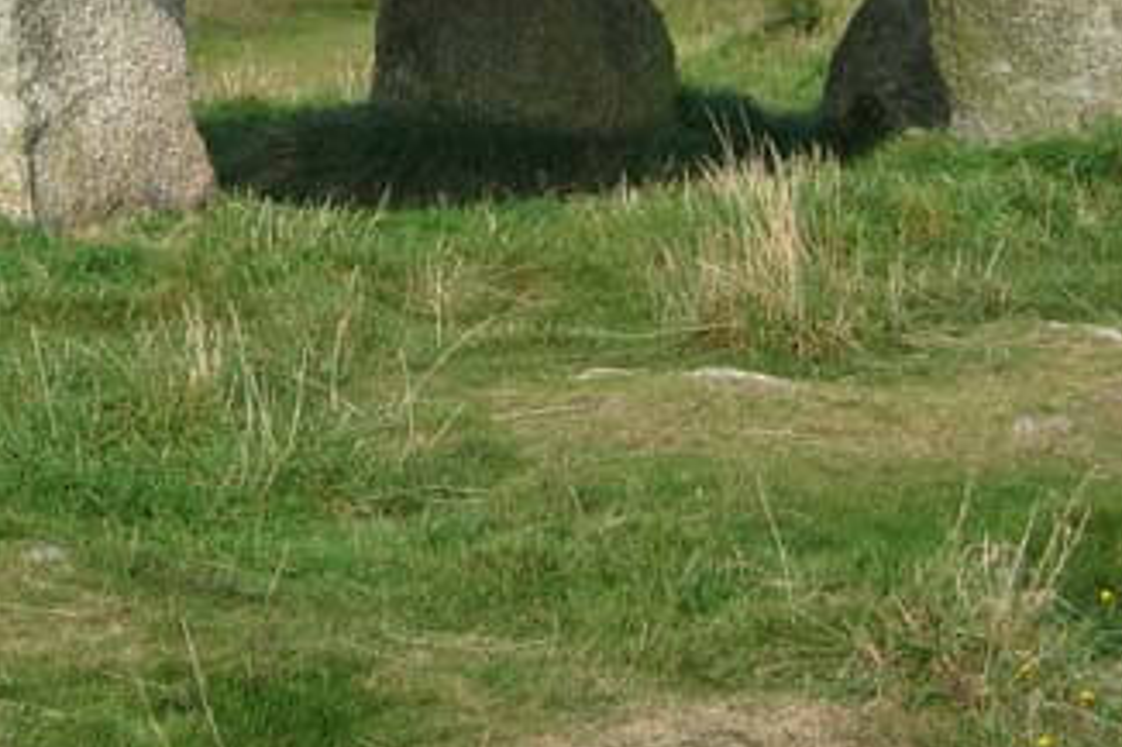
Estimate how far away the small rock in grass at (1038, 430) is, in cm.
776.6
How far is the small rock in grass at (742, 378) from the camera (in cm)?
818.0
